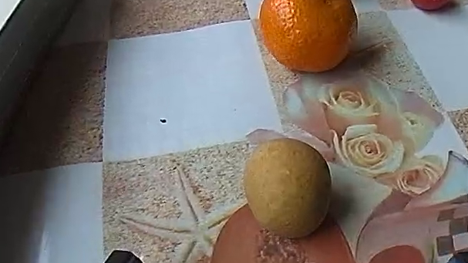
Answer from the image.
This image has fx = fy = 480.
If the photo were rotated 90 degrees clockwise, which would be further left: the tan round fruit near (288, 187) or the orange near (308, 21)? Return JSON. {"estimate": "the tan round fruit"}
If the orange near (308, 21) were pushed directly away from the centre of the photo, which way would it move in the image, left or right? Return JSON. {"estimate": "right"}
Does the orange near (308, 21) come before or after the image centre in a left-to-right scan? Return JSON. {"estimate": "after"}
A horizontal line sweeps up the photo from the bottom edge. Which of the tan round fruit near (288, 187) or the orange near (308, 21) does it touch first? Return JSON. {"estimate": "the tan round fruit"}
